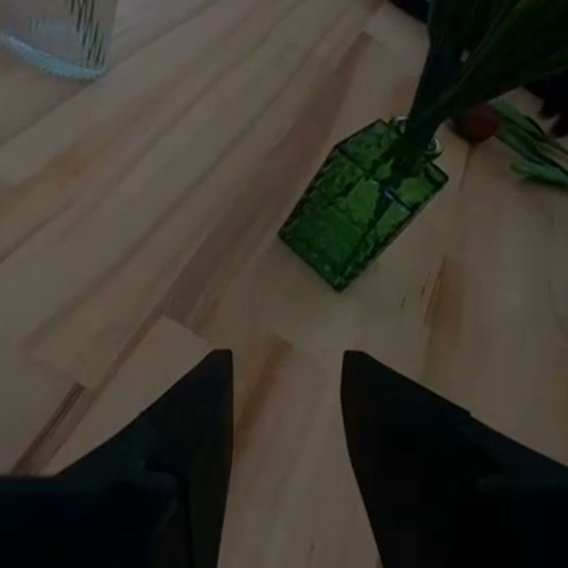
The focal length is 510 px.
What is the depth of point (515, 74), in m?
0.182
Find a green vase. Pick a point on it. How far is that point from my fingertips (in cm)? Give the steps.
Where the fingertips would meet: at (292, 378), depth ≈ 11.0 cm
Green vase: at (358, 205), depth ≈ 26.4 cm
Forward = object depth − fingertip depth = 26.4 − 11.0 = 15.4 cm
Right of the fingertips ≈ 4.9 cm
Down from the fingertips ≈ -6.2 cm
Straight-line distance = √(forward² + right² + down²) = √(15.4² + 4.9² + (-6.2)²) = 17.3 cm
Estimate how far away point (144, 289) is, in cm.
24.9
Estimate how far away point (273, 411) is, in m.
0.238
